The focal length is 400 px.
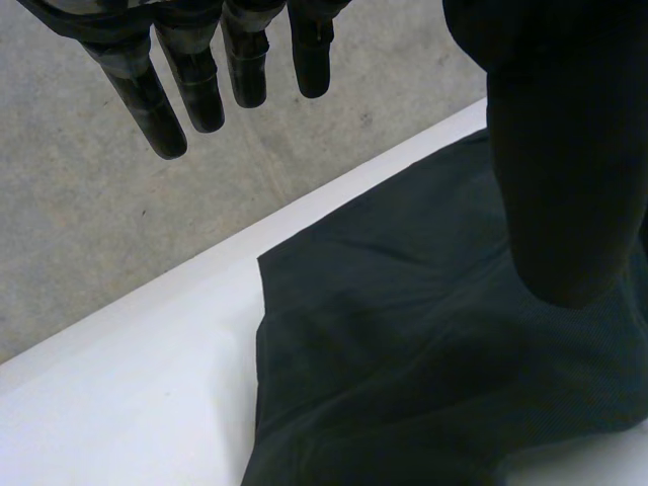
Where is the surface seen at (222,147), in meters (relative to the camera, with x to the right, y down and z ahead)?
(-0.166, -0.160, 0.641)

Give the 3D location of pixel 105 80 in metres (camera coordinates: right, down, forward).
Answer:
(-0.311, -0.236, 0.559)

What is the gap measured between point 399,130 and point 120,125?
0.48 m

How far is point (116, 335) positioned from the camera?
1.716 feet

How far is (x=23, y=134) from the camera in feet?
1.75

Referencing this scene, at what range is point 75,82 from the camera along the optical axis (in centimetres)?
54.6

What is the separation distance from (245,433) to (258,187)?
429 mm

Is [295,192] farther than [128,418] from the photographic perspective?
Yes

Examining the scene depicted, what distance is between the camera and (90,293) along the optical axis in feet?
1.96

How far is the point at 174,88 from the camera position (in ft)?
1.95

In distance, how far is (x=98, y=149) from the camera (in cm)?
57.1

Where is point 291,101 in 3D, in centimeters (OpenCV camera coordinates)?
(-5.7, -24.6, 67.3)

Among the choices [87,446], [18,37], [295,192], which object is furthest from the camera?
[295,192]

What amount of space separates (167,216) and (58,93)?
0.714 ft

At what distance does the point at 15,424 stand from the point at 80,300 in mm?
205

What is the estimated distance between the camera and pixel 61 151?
1.815 ft

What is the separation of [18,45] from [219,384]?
1.673ft

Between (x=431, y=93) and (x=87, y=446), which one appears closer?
(x=87, y=446)

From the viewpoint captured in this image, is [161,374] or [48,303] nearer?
[161,374]

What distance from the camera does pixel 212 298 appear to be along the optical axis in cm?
52.5

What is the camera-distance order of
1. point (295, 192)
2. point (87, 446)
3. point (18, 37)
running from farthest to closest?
point (295, 192) → point (18, 37) → point (87, 446)

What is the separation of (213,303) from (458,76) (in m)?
0.65

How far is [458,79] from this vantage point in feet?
2.63
